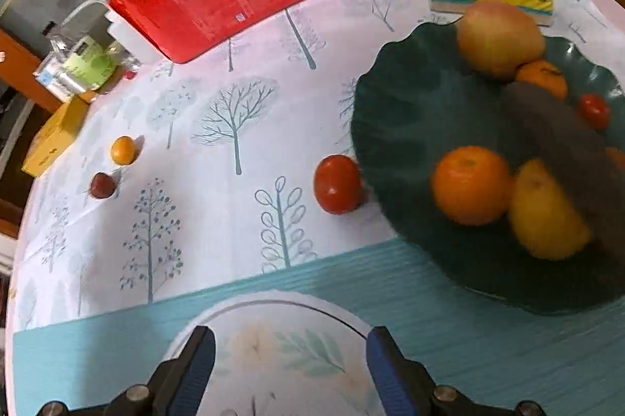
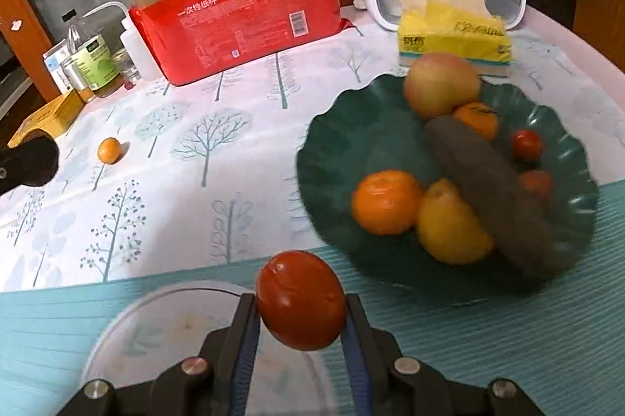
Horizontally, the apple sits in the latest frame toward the right.
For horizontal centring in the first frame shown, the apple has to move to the left.
